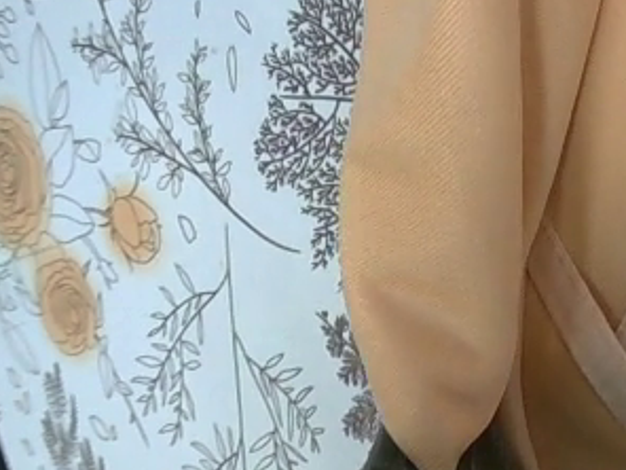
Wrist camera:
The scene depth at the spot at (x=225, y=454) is 20 centimetres.
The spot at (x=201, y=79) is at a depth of 19 centimetres.
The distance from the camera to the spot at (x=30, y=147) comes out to 24 centimetres.
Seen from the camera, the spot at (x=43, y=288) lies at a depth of 25 centimetres.
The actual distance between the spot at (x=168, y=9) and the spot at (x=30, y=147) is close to 7 centimetres.
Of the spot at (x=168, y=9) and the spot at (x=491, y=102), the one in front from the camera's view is the spot at (x=491, y=102).
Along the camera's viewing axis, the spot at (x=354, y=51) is 16 centimetres out.
